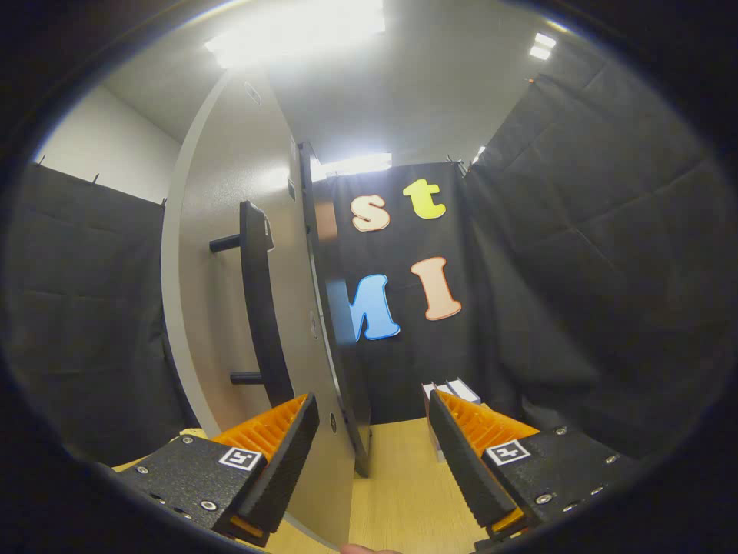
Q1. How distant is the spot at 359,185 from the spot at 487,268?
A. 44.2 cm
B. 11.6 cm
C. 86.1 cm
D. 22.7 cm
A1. C

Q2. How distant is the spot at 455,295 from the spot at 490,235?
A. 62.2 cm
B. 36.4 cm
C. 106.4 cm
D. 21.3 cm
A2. B

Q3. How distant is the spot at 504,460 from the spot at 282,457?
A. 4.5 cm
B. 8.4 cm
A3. B

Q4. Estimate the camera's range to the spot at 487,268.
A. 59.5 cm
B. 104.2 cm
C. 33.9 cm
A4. B

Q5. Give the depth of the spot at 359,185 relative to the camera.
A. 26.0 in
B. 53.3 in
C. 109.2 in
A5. B

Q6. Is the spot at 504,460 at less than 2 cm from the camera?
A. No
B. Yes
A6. A

